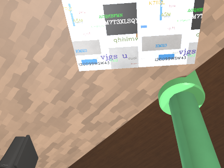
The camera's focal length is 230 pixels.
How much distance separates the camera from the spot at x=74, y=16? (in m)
0.356 meters
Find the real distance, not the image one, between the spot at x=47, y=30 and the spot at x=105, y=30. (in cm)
9.2 centimeters
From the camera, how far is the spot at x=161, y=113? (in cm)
152.1 centimeters
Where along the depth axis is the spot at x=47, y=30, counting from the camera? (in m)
0.372 meters
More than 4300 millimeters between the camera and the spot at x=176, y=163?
no
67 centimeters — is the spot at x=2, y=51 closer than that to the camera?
yes
